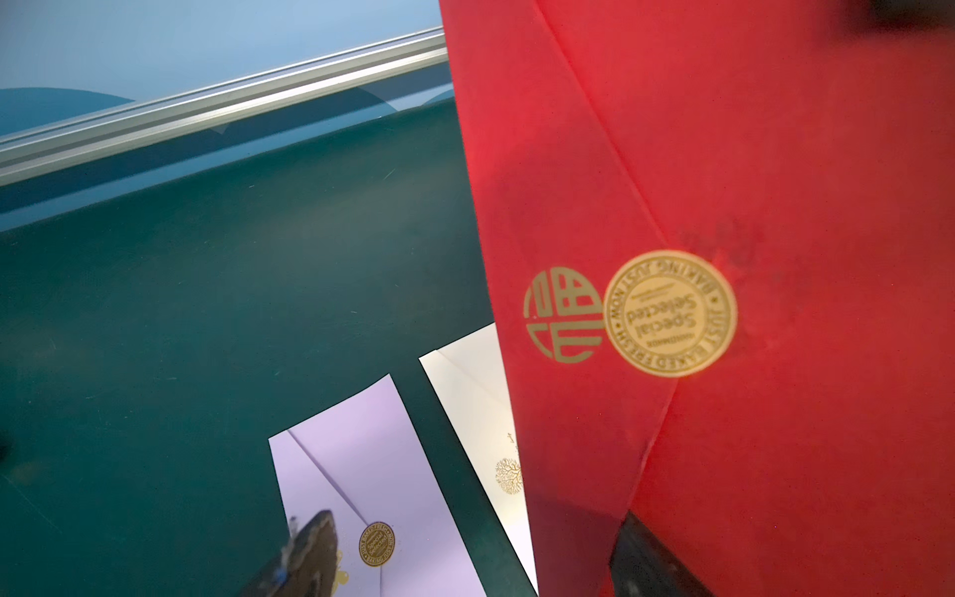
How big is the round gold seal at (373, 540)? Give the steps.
True size ≈ 2.5 cm
Opposite edges: (363, 531), (390, 557)
Size in the image = √((390 − 363)² + (557 − 531)²) = 37 px
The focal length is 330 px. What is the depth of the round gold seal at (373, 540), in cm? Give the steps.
Depth = focal length × true size / size in the image = 330 × 2.5 / 37 = 22.3 cm
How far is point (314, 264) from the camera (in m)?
0.357
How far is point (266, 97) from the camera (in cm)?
39.6
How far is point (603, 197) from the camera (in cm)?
6.9
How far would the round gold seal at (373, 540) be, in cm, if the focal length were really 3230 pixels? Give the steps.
Depth = focal length × true size / size in the image = 3230 × 2.5 / 37 = 218.2 cm
